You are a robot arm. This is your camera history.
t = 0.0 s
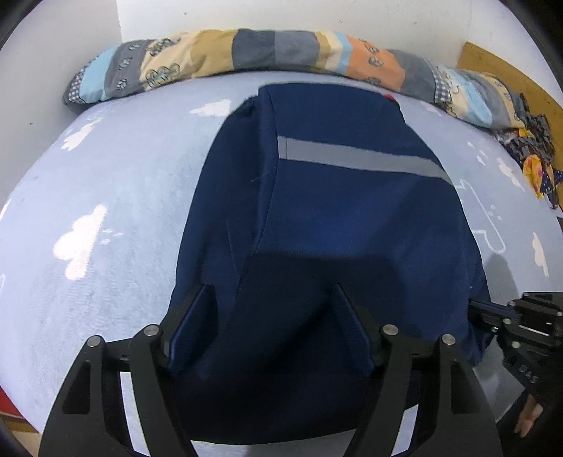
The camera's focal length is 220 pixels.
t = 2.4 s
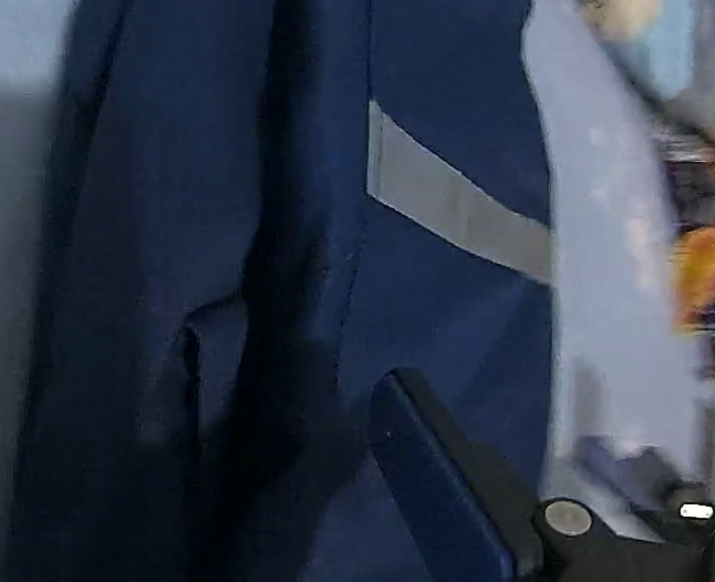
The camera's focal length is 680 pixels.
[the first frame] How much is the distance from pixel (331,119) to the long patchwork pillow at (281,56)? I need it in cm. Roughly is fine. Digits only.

39

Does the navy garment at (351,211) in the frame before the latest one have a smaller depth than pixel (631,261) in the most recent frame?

yes

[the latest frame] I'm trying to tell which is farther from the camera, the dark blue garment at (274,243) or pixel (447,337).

pixel (447,337)

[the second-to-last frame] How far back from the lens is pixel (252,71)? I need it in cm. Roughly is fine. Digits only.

45

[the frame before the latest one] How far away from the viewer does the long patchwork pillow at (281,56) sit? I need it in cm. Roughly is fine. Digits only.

40

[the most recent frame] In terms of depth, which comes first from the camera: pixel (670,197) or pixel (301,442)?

pixel (301,442)

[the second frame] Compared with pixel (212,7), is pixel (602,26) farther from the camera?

yes

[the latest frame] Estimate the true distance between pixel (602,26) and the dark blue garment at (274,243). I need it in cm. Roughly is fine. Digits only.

70

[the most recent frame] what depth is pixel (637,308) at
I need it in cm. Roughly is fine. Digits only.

63

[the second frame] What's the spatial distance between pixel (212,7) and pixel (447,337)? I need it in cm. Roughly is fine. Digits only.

14

